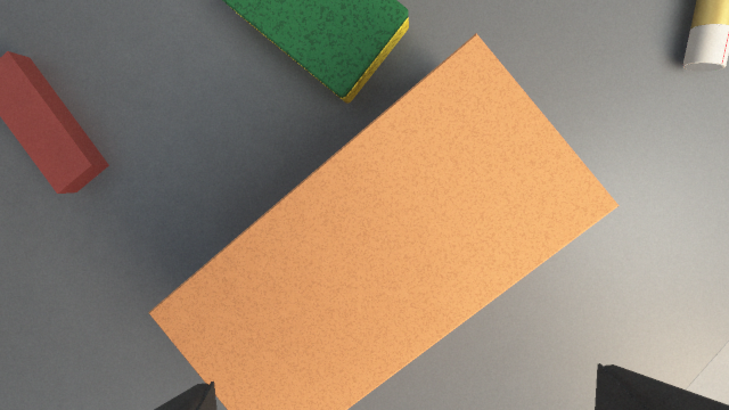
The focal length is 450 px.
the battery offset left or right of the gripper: Right 16.8cm.
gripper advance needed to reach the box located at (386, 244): 8.8cm.
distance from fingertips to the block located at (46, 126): 27.9cm.
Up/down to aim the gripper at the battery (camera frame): Up.
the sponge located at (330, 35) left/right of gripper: Left.
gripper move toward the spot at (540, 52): Right 9.3cm, up 10.2cm and forward 16.9cm.
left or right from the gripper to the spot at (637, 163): Right.
